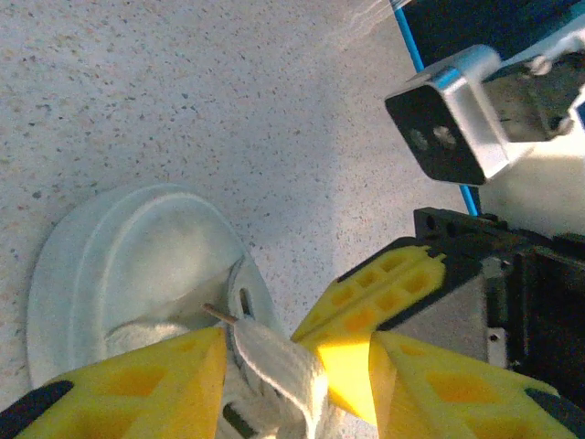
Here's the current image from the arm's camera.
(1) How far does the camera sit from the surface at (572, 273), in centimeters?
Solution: Looks like 10.6 cm.
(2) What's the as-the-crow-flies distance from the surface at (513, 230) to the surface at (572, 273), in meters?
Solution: My estimate is 0.035 m.
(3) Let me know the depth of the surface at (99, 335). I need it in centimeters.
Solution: 12.4 cm.
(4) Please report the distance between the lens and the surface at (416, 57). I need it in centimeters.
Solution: Roughly 67.2 cm from the viewpoint.
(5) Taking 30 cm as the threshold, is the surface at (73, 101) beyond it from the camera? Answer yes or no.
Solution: No.
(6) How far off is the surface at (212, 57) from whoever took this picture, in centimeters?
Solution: I'd say 25.8 cm.
